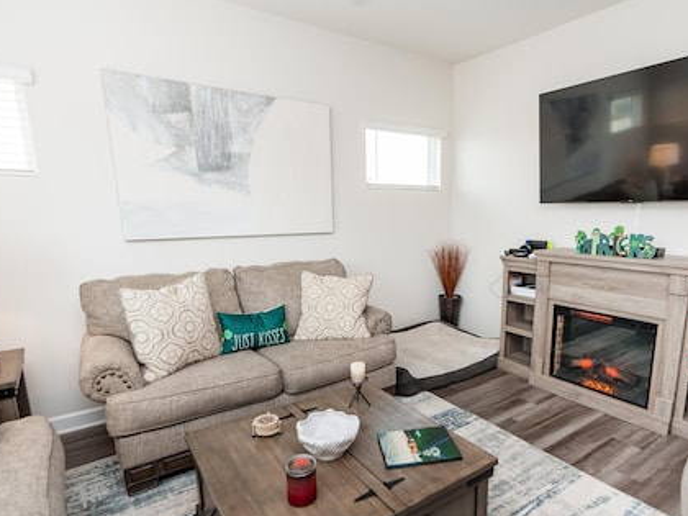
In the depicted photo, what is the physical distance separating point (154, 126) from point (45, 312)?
128 centimetres

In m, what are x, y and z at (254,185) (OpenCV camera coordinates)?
(-0.61, -0.50, 3.17)

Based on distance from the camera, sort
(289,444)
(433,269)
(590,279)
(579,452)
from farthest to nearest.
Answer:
(433,269) → (590,279) → (579,452) → (289,444)

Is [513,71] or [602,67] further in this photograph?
[513,71]

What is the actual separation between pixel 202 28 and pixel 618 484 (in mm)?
3581

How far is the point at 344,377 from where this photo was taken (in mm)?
2508

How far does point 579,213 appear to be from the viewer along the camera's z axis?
3012 millimetres

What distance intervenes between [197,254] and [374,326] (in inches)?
52.0

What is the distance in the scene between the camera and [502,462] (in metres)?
1.99

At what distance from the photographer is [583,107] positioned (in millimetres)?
2768

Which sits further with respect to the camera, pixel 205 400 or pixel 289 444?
pixel 205 400

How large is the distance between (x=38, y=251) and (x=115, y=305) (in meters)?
0.52

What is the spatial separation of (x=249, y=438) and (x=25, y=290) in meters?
1.79

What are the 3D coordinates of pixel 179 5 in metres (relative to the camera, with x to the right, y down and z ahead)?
(-0.99, -1.55, 2.90)

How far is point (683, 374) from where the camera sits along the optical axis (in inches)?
82.8

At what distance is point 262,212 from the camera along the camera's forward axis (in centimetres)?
322

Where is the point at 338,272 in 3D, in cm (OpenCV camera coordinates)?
(-2, 13, 327)

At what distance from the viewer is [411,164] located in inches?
157

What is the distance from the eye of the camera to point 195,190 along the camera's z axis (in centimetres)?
298

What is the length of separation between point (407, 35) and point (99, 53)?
2.11 meters

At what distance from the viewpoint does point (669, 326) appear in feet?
7.02

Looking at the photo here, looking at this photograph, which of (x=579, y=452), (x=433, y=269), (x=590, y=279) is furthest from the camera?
(x=433, y=269)
